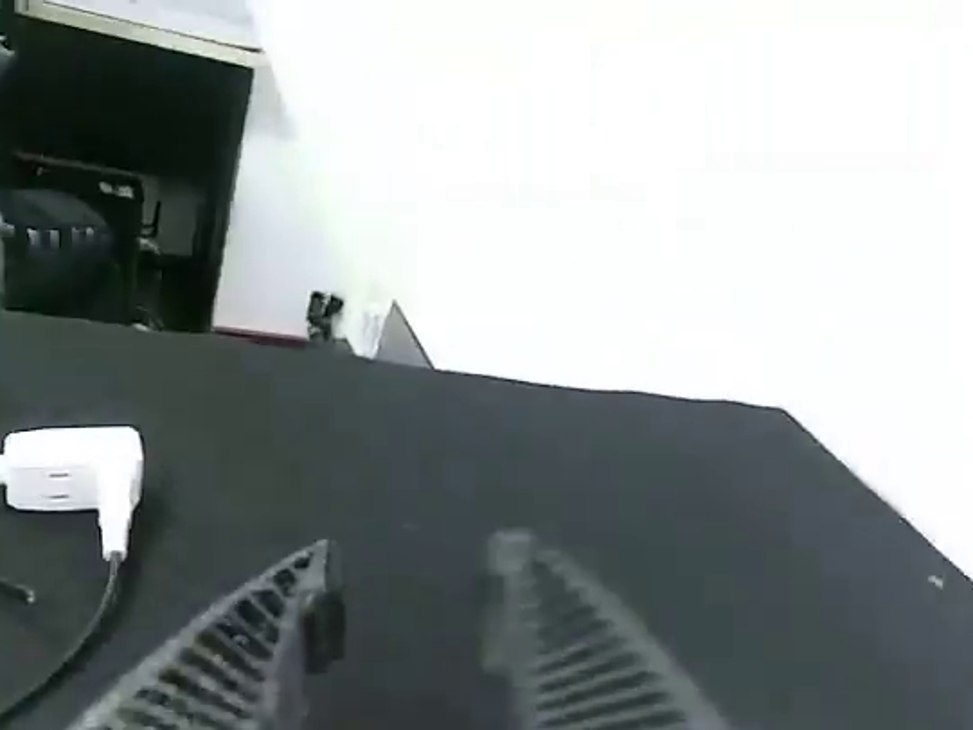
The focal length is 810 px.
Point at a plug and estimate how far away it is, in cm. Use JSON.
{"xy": [51, 468], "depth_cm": 31.0}
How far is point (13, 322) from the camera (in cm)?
42.3
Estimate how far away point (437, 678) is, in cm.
29.8
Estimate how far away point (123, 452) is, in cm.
31.7
